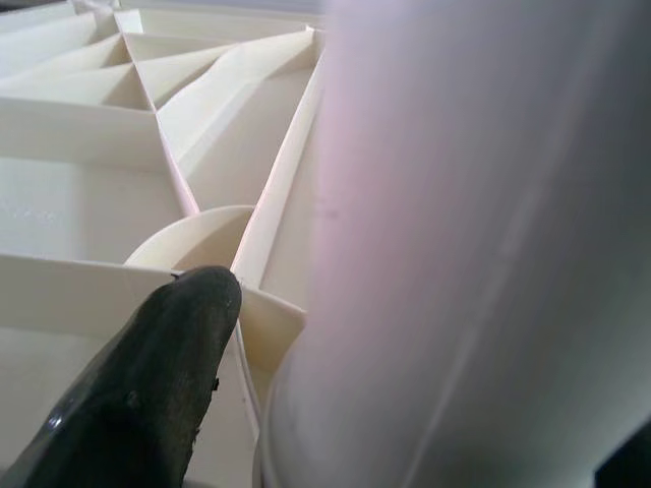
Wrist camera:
The distance between the camera and point [553, 128] comes out to 84 mm.
The camera is separated from point [87, 163] by 220 mm.
Point [578, 99] has a depth from the camera of 89 mm.
From the viewpoint of this photo, point [135, 377] is 66 mm away.
In camera coordinates, point [55, 175] has a depth of 211 mm.
Point [542, 334] appears at a camera distance of 91 mm.
The z-distance from the camera to point [155, 318] is 67 mm.
